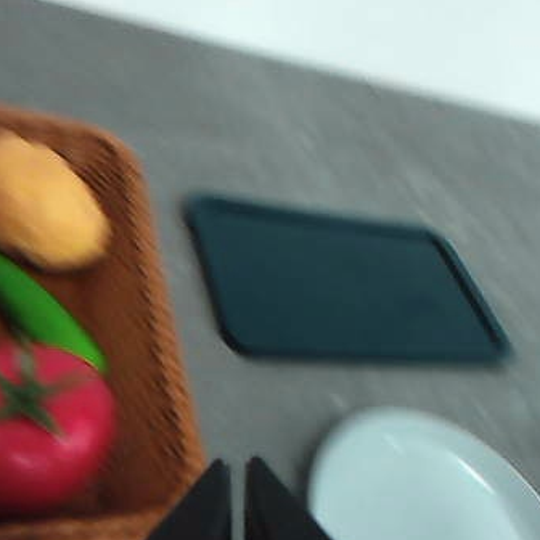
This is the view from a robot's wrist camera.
Q: What is the Euclidean distance from the gripper fingertips to the tomato, in inches?
A: About 7.8 inches
Q: The gripper needs to line up with the green pepper; what side-to-side move does that take, in inches?
A: Left: 4.4 inches
Q: How far does the hand need to go straight ahead to be even with the green pepper, in inches?
A: About 10.1 inches
